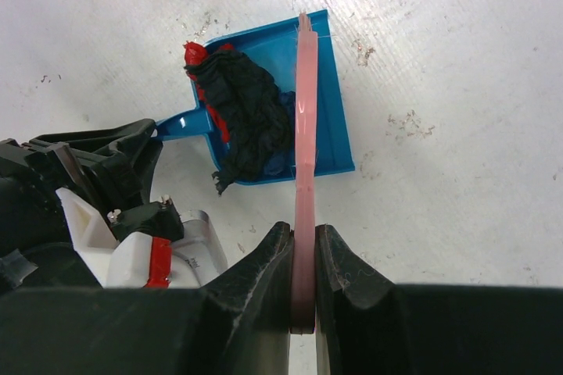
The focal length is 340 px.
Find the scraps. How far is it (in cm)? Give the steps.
Pixel: (252, 117)
Opposite edges: (226, 49), (260, 176)
Span in the image = sqrt((260 - 226)^2 + (176 - 49)^2) = 131 px
True span ≈ 10.0 cm
Depth = focal length * true span / span in the image = 340 * 10.0 / 131 = 26.0 cm
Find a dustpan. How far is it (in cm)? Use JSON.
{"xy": [332, 124], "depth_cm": 28.2}
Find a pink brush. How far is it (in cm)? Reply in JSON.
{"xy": [304, 117], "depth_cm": 15.3}
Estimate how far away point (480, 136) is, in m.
0.28
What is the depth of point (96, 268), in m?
0.12
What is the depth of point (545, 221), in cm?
29.0
